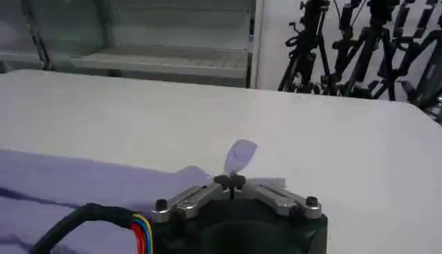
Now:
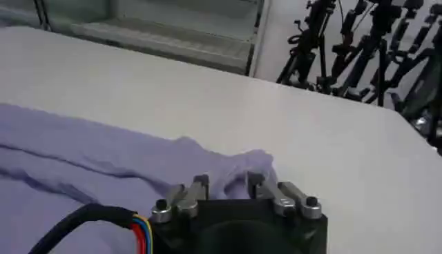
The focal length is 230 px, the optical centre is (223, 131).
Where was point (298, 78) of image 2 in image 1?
[301, 80]
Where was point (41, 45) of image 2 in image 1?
[41, 86]
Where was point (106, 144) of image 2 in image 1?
[105, 185]
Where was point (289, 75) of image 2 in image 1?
[292, 78]
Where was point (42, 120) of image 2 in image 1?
[40, 166]
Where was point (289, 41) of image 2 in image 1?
[287, 44]
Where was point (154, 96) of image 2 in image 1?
[153, 123]
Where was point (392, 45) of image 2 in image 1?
[395, 33]
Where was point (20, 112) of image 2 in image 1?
[18, 161]
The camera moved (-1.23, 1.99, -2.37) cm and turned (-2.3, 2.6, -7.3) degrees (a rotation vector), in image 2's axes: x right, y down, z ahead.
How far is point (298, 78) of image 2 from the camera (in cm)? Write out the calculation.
In image 1: (301, 80)
Lens distortion: small
With the camera's turn undone = (301, 80) rotated by (2.3, -2.6, 7.3) degrees = (297, 81)
Shift in y = 81 − 78 = 3 px, too small to triangulate
Depth by eye ≈ 104.6 cm
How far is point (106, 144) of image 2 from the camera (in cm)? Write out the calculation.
In image 1: (105, 185)
Lens distortion: small
With the camera's turn undone = (105, 185) rotated by (2.3, -2.6, 7.3) degrees = (87, 160)
Shift in x = 87 − 106 = -19 px
Pixels from centre = 87 − 223 = -136 px
Depth = (focal length × move right − pixels from centre × move ahead) / shift = (230 × (-1.23) − (-136) × (-2.37)) / (-19) = (-282.9 − 322.32) / (-19) = -605.22 / (-19) = 31.9 cm
